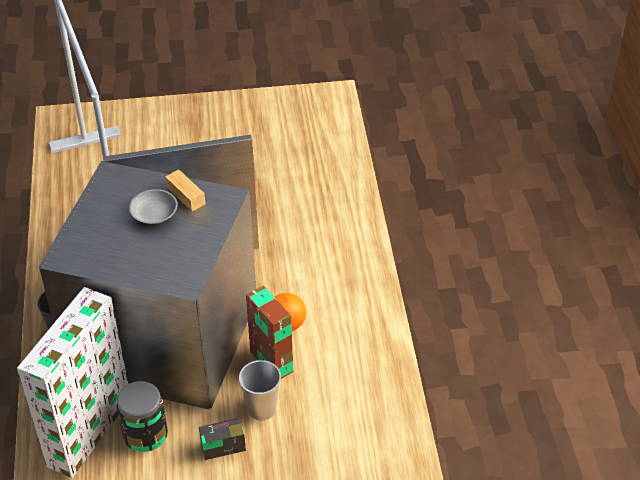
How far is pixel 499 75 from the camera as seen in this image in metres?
4.254

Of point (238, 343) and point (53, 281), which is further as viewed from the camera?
point (238, 343)

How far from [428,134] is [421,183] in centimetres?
23.6

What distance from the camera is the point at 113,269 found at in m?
2.110

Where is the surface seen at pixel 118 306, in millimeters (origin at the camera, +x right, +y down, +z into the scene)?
(-350, 115, 2129)

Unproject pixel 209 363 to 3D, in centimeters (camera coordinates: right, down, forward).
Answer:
(-19.9, 22.2, 220.7)

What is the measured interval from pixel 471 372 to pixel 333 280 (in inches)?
38.95

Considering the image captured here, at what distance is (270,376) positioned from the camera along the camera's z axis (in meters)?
2.253

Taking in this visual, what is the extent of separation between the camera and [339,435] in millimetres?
2239

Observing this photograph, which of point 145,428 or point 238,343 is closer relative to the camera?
point 145,428

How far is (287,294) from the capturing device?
2.385 meters

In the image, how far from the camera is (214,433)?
2180 millimetres

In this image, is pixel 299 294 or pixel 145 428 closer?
pixel 145 428

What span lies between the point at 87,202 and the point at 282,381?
1.627 ft

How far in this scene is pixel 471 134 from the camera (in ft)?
13.265

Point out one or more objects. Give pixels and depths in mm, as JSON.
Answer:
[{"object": "box", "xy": [75, 381], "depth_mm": 2071}]

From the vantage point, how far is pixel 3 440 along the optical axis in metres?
3.224

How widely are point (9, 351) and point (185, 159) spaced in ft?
4.373
